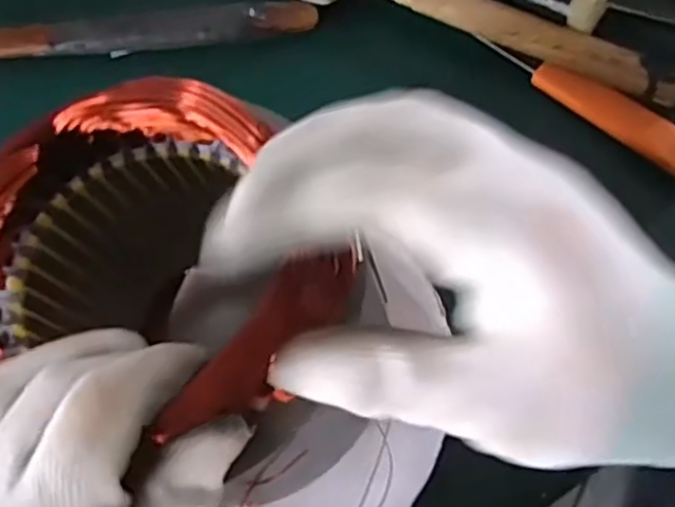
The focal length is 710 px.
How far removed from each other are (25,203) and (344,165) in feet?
0.53

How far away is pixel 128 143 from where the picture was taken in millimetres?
288

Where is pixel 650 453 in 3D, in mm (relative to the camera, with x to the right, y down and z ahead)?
(90, 57, 199)

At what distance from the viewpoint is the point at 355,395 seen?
189mm

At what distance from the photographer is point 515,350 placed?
17.7 cm

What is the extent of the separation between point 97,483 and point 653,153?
348mm

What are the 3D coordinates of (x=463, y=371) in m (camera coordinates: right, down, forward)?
(0.033, 0.030, 0.180)

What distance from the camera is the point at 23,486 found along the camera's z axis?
19.4 centimetres

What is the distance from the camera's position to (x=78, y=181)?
0.29m

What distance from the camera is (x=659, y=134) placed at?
0.41 m

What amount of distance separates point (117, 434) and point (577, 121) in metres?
0.35

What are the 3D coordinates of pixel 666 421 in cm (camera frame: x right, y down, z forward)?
(9.6, 4.8, 20.0)

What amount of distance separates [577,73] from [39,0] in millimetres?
423

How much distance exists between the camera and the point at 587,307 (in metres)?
0.18

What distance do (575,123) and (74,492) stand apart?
1.190 feet

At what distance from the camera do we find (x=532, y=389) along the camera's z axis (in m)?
0.18

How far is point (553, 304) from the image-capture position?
173 mm
